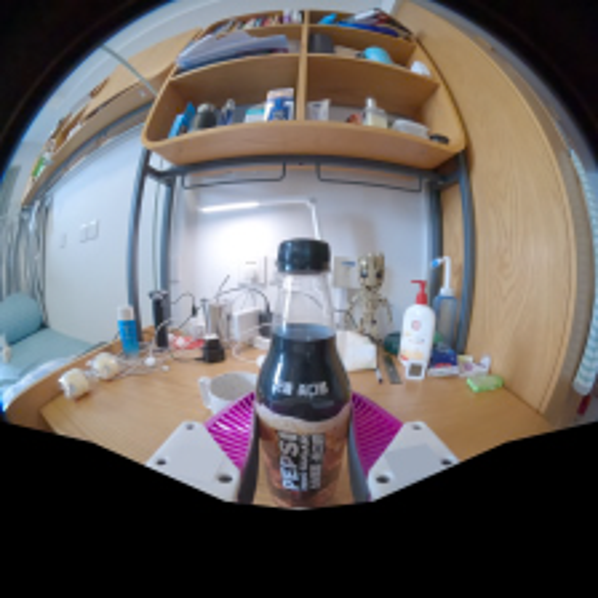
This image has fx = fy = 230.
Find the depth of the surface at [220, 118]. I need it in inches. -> 17.6
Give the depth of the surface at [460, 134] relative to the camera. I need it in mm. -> 363
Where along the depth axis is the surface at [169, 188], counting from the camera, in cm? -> 61.9
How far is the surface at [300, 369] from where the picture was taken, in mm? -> 101
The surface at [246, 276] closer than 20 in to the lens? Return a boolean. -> False
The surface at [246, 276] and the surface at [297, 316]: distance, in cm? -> 62.1
